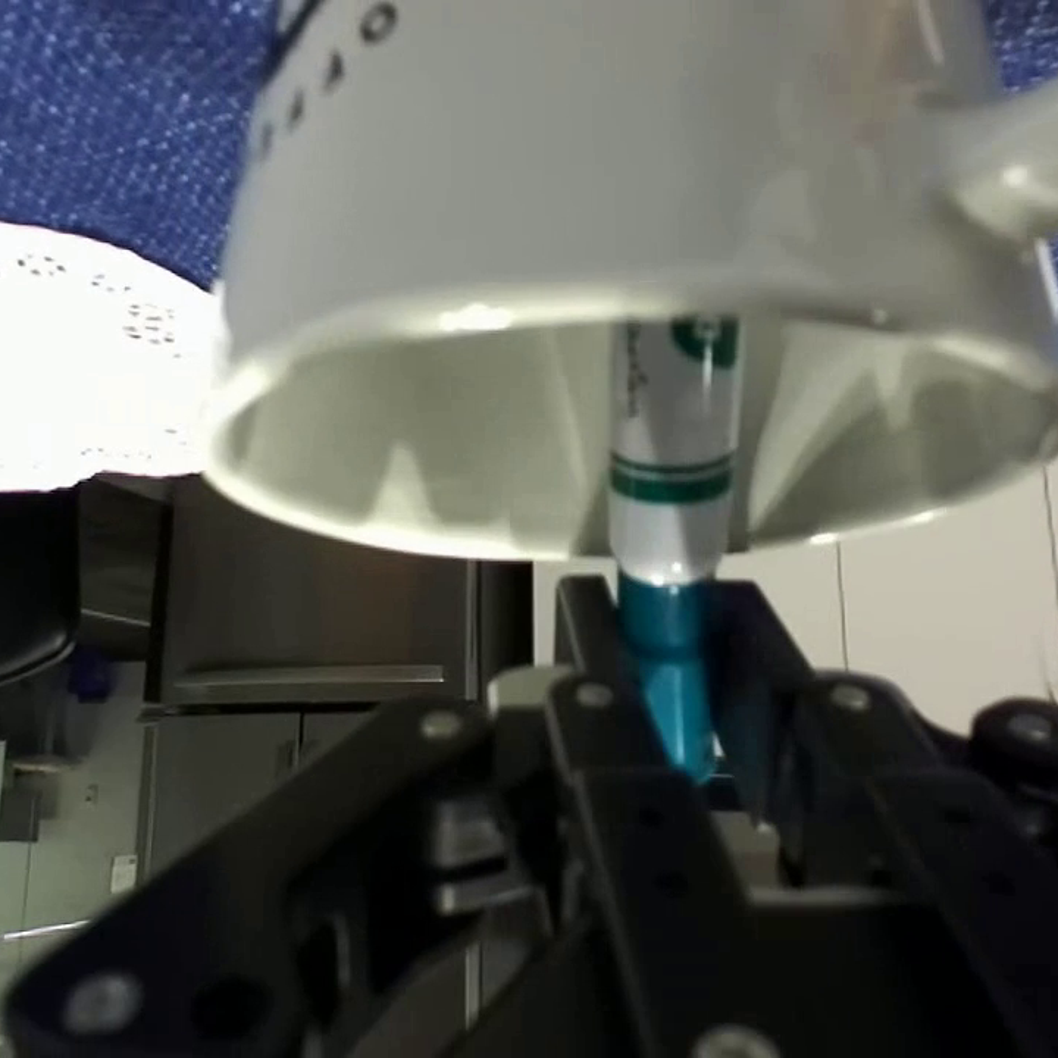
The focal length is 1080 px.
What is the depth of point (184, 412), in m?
0.363
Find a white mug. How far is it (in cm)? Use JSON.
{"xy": [540, 177], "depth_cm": 8.4}
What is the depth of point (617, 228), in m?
0.081
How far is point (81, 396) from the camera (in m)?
0.348
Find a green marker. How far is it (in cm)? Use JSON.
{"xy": [670, 550], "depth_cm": 14.2}
